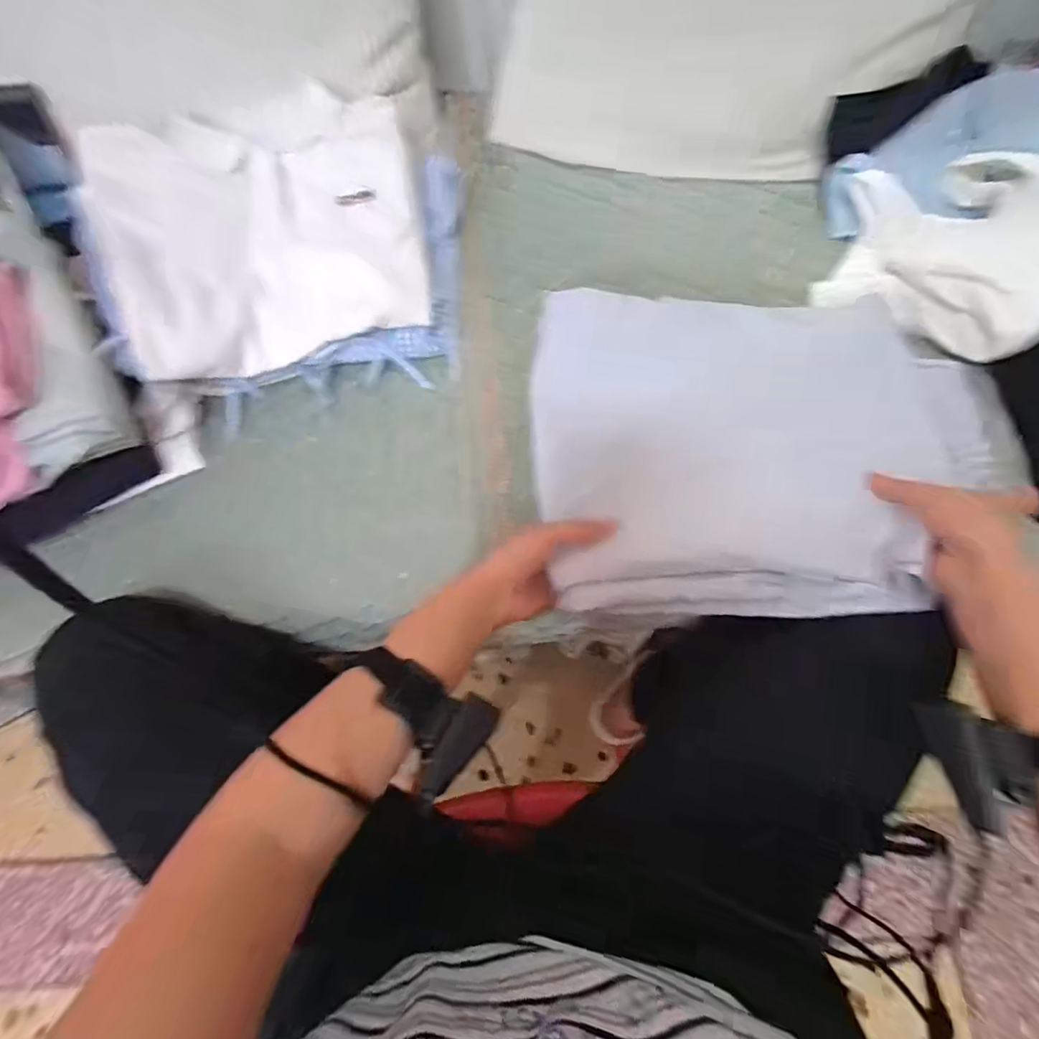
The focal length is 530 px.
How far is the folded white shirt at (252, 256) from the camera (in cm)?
55.3
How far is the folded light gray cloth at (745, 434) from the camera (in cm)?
46.1
